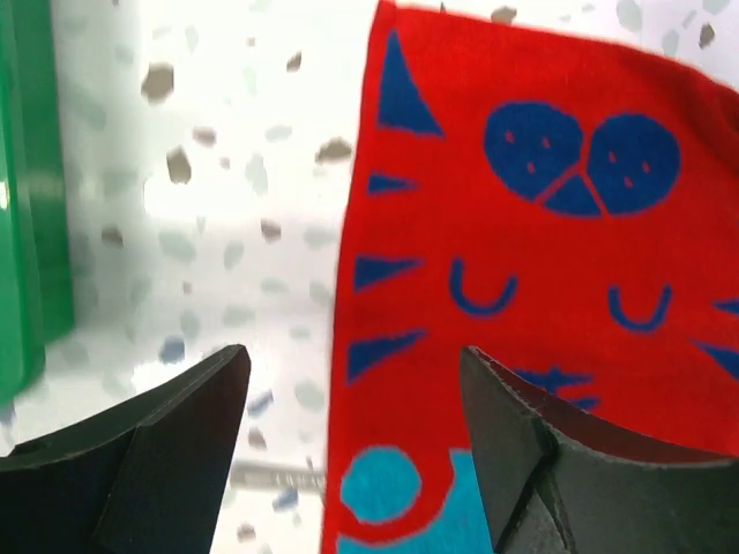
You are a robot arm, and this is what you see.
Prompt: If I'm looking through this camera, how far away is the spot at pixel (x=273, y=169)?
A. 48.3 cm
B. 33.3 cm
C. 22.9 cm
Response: C

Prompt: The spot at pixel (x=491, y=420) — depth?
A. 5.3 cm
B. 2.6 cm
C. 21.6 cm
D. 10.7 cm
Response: D

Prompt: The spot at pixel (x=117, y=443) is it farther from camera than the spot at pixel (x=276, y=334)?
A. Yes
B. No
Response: B

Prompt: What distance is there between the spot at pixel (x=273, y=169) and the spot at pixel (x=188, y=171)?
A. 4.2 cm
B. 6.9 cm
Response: A

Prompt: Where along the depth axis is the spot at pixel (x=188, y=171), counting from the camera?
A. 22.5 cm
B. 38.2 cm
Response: A

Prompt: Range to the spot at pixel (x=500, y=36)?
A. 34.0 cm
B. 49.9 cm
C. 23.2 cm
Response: C

